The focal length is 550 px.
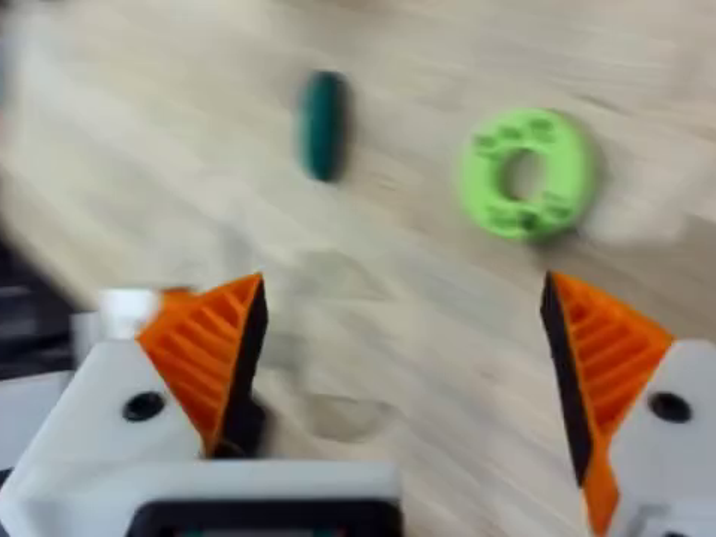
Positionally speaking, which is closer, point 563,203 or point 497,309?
point 563,203

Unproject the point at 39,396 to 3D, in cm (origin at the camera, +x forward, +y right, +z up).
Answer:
(38.1, -21.3, -8.6)

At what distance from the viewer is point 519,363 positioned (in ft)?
1.318

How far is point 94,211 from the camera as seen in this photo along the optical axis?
71.0 cm

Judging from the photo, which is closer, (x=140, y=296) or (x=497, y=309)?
(x=140, y=296)

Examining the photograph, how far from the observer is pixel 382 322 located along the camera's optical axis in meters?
0.471

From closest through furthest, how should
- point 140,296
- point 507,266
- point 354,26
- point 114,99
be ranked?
point 140,296, point 507,266, point 354,26, point 114,99

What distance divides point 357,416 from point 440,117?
27.5 centimetres

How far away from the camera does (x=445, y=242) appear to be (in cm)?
42.2

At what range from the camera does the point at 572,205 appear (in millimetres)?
342

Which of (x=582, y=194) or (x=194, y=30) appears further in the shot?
(x=194, y=30)

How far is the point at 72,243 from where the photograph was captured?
2.459ft

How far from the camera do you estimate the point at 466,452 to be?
17.37 inches

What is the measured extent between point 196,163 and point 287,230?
0.144m

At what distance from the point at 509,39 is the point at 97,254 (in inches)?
22.69

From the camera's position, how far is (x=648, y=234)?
0.336 meters

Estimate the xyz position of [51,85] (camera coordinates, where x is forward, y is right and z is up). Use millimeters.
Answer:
(742, -403, 242)

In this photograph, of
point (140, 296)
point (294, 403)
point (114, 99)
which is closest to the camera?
point (140, 296)

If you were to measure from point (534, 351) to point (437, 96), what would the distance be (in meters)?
0.204

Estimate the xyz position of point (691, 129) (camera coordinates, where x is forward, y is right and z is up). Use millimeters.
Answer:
(312, 199, 83)

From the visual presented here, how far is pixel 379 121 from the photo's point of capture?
0.442 metres

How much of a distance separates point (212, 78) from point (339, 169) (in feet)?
0.608

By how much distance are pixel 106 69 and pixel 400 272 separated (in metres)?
0.461
